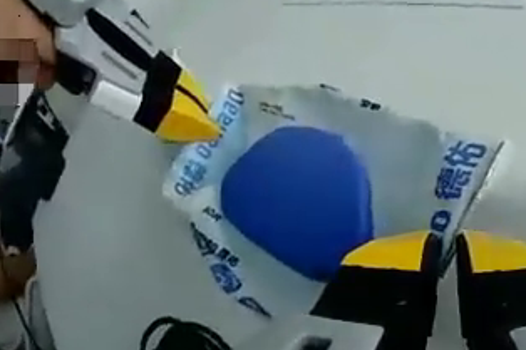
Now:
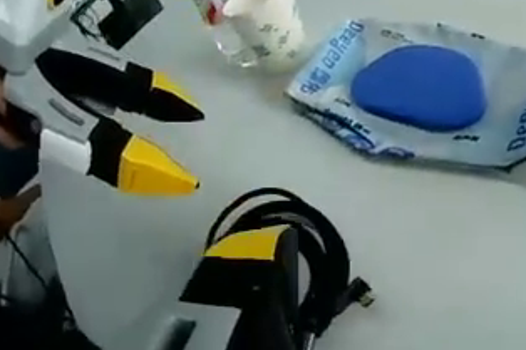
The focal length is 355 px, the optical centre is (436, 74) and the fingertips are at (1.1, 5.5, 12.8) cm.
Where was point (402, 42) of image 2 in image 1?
[282, 120]
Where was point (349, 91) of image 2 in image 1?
[219, 197]
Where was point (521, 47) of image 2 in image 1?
[432, 125]
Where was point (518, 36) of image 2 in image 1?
[455, 92]
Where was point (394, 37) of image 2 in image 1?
[273, 112]
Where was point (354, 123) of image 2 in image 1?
[219, 248]
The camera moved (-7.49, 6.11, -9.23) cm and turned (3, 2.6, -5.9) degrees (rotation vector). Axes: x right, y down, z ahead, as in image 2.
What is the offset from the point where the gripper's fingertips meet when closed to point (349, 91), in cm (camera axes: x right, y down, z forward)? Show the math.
Match in image 1: (219, 197)
Lens distortion: too large to triangulate
Depth by eye: about 29.2 cm
Right of the camera: about -7.4 cm
Down from the camera: about 1.4 cm
From the fingertips = (right, down, depth) - fingertips = (-7.4, 1.4, 29.2) - (1.1, 5.5, 12.8) = (-8.5, -4.1, 16.4) cm
If I closed now, would that point be between the fingertips? no
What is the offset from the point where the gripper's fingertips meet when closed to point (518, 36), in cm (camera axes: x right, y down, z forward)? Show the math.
Match in image 1: (455, 92)
Lens distortion: small
Without the rotation = (455, 92) rotated by (-3, -2.6, 5.9) degrees = (436, 112)
Disparity in x = 436 - 518 = -82 px
Pixels from centre = 436 - 436 = 0 px
Depth = (focal length * move right - pixels from centre * move ahead) / disparity = (355 * (-7.49) - 0 * (-9.23)) / (-82) = (-2658.95 - 0) / (-82) = -2658.95 / (-82) = 32.4 cm
Right of the camera: about 7.6 cm
Down from the camera: about -3.6 cm
From the fingertips = (right, down, depth) - fingertips = (7.6, -3.6, 32.4) - (1.1, 5.5, 12.8) = (6.5, -9.1, 19.6) cm
If I closed now, would that point be between the fingertips? no
